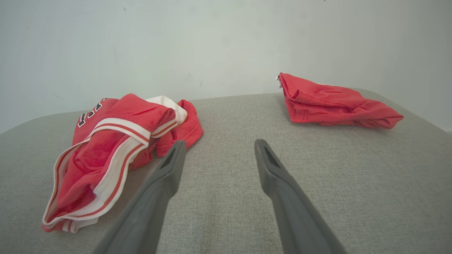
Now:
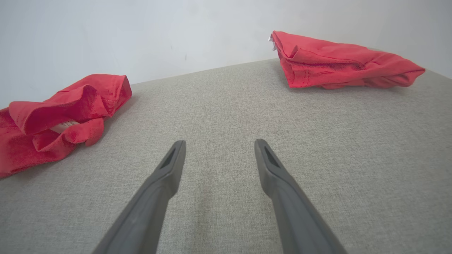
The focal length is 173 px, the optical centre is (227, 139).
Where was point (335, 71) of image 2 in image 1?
[329, 112]
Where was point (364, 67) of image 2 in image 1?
[353, 111]
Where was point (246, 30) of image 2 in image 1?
[257, 65]
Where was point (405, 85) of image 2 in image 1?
[387, 128]
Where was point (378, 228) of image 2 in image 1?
[353, 239]
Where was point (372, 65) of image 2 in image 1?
[359, 110]
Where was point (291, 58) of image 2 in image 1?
[293, 98]
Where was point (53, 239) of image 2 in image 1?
[91, 230]
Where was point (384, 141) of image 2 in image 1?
[364, 172]
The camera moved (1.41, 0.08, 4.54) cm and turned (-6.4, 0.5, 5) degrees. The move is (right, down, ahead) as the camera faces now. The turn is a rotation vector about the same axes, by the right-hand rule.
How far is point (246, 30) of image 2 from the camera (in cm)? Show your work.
Match in image 1: (257, 65)
Lens distortion: small
Corrected for the turn = (257, 65) rotated by (6.4, -0.5, -5) degrees = (249, 39)
Parallax in y = 39 - 30 = 9 px, too small to triangulate
Estimated depth ≈ 49.0 cm
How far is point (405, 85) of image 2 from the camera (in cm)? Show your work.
Match in image 1: (387, 128)
Lens distortion: too large to triangulate
Estimated depth ≈ 20.1 cm
